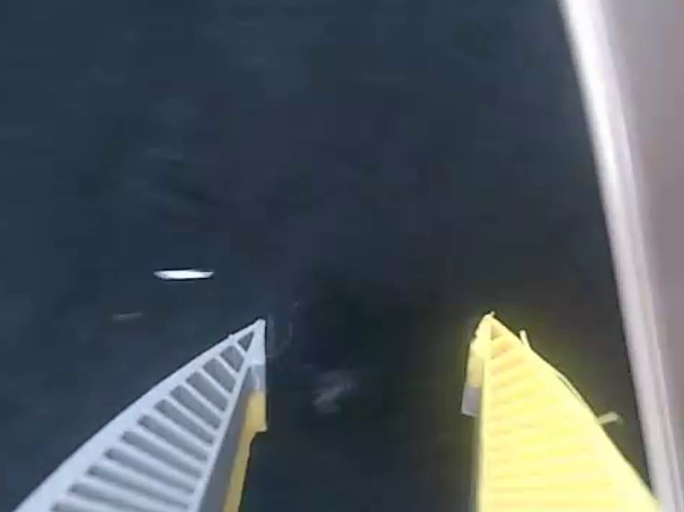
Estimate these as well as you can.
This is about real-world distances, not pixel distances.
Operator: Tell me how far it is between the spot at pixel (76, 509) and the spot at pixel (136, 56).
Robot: 94mm
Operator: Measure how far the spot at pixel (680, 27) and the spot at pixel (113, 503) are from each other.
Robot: 136mm
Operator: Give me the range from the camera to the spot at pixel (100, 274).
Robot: 148mm
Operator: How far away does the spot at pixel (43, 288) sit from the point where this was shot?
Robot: 148mm
